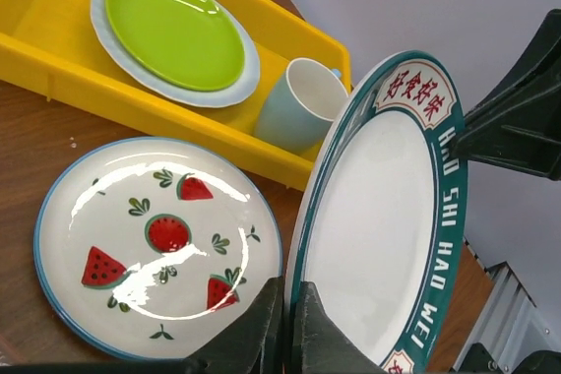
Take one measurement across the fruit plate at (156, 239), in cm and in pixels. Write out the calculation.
True size ≈ 20.2 cm
Opposite edges: (70, 325), (231, 165)
Apparent size = √((231 − 70)² + (325 − 165)²) = 227 px
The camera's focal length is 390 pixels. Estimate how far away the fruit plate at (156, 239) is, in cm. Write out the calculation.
Distance from the camera = focal length × true size ÷ apparent size = 390 × 20.2 ÷ 227 = 34.7 cm
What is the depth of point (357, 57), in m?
0.683
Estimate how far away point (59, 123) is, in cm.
34.7
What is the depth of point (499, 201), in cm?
64.9
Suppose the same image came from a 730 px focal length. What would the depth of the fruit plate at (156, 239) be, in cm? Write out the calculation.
Distance from the camera = focal length × true size ÷ apparent size = 730 × 20.2 ÷ 227 = 65.0 cm
